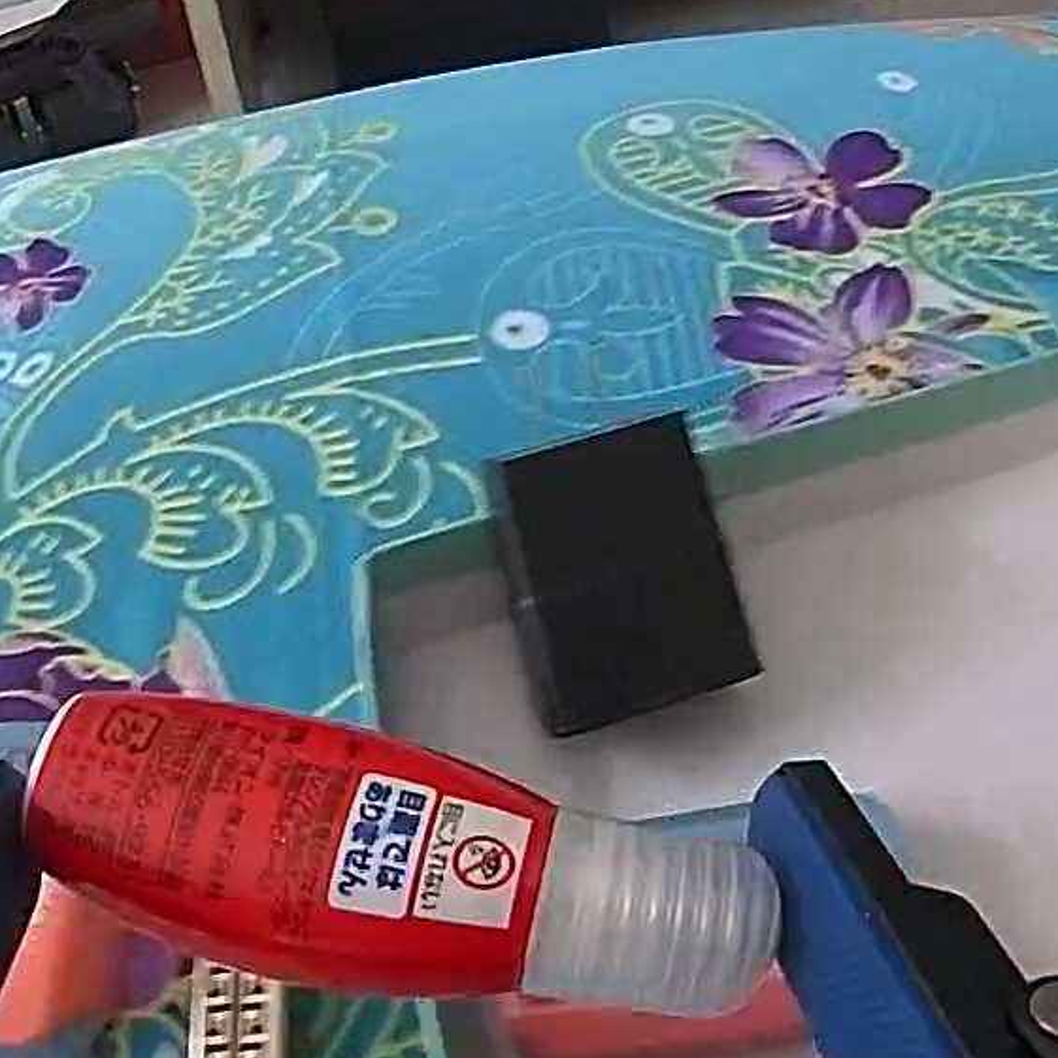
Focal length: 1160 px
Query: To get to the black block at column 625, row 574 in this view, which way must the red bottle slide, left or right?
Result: right
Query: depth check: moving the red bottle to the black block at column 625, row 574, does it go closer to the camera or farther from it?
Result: farther
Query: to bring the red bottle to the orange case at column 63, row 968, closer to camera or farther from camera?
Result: farther
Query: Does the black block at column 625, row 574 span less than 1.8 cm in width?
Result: nope
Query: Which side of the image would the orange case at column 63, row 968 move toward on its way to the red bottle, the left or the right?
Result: right
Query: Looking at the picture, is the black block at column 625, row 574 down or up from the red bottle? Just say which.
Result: up
